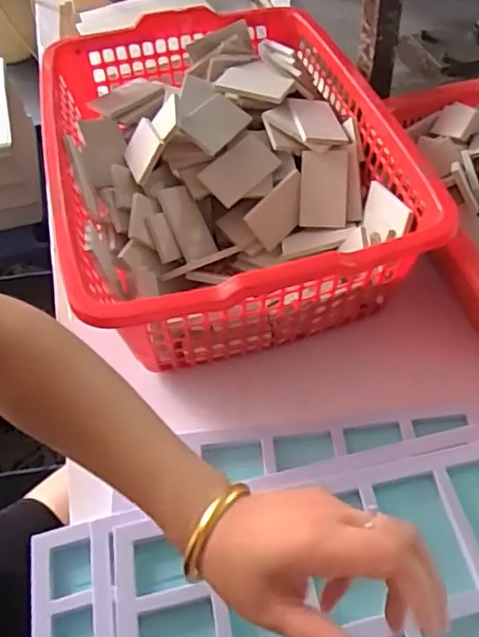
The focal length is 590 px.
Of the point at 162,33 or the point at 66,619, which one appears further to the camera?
the point at 162,33

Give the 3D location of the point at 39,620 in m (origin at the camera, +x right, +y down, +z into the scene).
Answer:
(-0.153, 0.231, 0.496)

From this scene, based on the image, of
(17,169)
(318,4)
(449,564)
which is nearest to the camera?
(449,564)

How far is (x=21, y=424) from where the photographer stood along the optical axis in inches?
16.34

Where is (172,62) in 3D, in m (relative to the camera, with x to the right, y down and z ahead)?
(-0.096, -0.363, 0.803)

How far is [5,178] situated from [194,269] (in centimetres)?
102.9

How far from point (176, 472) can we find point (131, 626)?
150 mm

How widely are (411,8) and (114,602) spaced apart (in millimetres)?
958

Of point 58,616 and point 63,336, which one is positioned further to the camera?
point 58,616

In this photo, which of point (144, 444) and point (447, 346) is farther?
point (447, 346)

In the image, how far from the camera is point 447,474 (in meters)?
0.51

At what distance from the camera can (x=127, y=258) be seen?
63.7cm

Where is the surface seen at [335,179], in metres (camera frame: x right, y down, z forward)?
(0.113, -0.162, 0.668)

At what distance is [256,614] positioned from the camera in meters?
0.33

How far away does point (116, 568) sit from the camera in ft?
1.60

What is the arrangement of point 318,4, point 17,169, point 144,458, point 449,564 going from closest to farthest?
1. point 144,458
2. point 449,564
3. point 318,4
4. point 17,169

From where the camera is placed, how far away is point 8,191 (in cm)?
149.7

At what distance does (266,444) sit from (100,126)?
444mm

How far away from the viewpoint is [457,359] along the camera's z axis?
702mm

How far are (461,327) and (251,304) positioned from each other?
0.966 ft

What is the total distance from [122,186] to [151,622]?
42.8 centimetres

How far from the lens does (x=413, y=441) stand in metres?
0.53

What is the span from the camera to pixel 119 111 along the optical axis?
2.402ft
